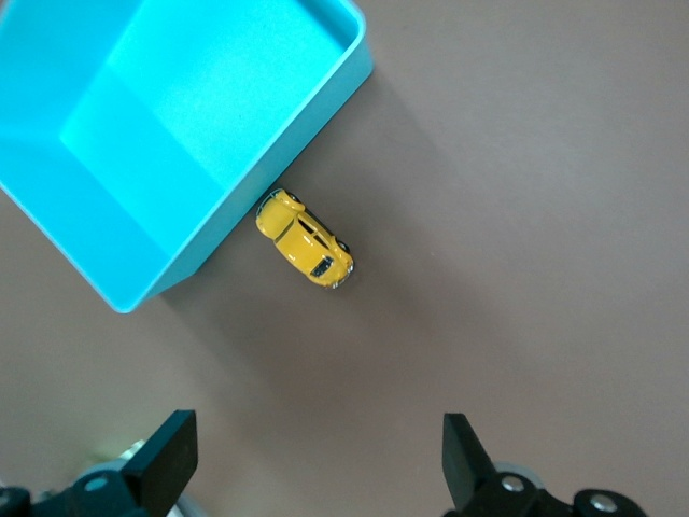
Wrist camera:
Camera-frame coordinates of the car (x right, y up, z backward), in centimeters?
(-3.9, 2.2, -39.3)

